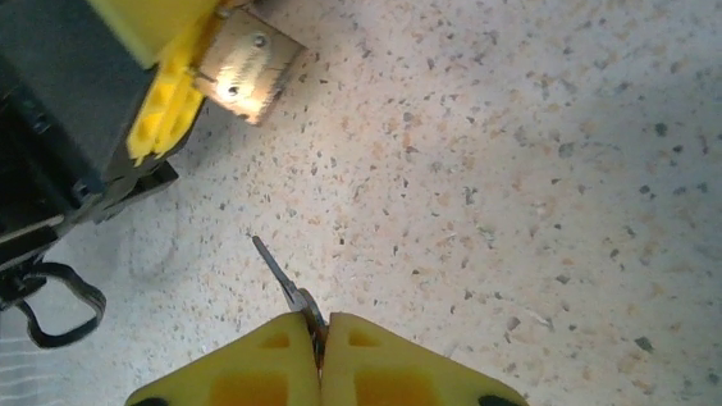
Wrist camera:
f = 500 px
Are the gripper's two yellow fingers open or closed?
The fingers are closed, with their tips together around a thin metal object.
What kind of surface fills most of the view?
It is a light-coloured, flat surface like a countertop or tabletop.
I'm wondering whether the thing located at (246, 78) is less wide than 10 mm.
no
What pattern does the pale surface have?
Small brown and grey speckles
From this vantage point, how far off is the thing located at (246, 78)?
153 mm
